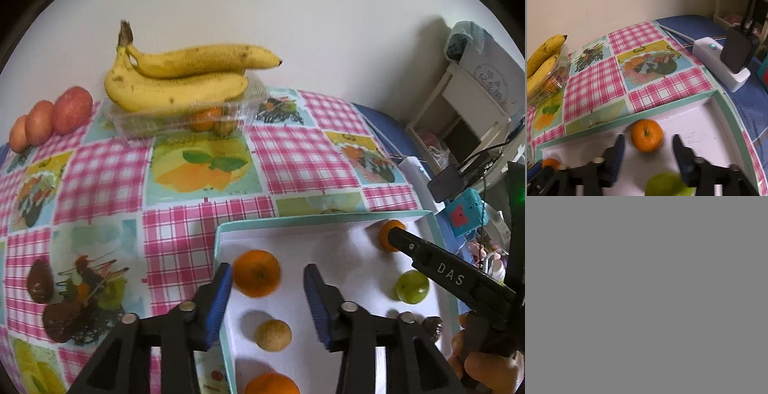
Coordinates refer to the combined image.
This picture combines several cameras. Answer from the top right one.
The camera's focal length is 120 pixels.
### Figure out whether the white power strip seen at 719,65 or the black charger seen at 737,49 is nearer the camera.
the black charger

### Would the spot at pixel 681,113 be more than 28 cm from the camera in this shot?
no

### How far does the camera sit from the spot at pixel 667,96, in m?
roughly 0.167 m

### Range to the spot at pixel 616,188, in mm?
roughly 114 mm

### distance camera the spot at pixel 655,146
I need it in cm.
roughly 11.9 cm

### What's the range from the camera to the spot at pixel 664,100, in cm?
roughly 16.6 cm

